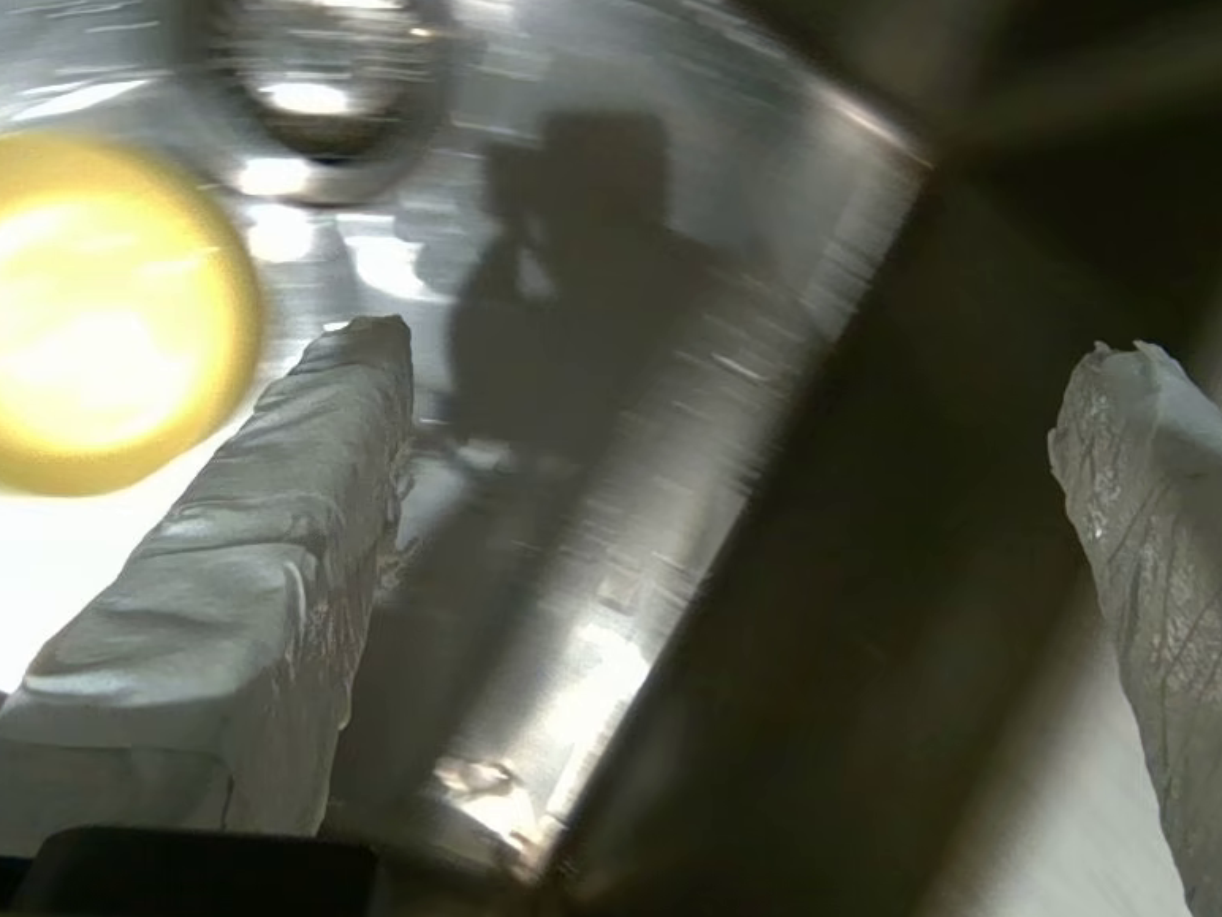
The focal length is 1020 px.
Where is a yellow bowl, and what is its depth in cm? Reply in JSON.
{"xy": [54, 314], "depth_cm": 37.6}
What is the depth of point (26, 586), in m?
0.381
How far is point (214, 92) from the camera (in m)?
0.386
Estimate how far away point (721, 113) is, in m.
0.436
